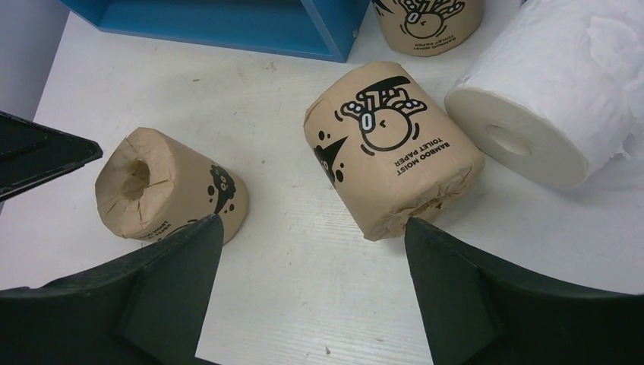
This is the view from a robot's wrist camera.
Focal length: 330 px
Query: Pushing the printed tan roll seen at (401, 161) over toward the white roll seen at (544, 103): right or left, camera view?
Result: right
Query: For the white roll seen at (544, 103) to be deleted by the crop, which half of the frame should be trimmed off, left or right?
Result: right
